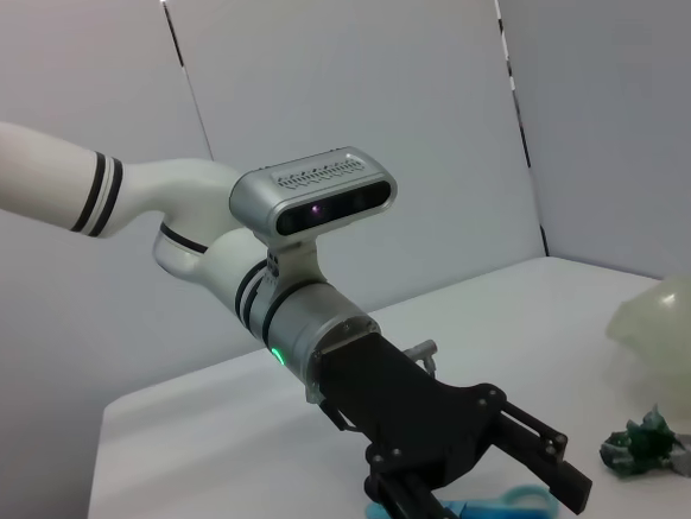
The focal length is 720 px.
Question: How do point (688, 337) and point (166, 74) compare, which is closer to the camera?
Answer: point (688, 337)

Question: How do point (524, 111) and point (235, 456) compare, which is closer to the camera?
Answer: point (235, 456)

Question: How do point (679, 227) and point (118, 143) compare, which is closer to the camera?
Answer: point (679, 227)

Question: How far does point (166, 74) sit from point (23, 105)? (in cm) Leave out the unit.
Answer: 16.0

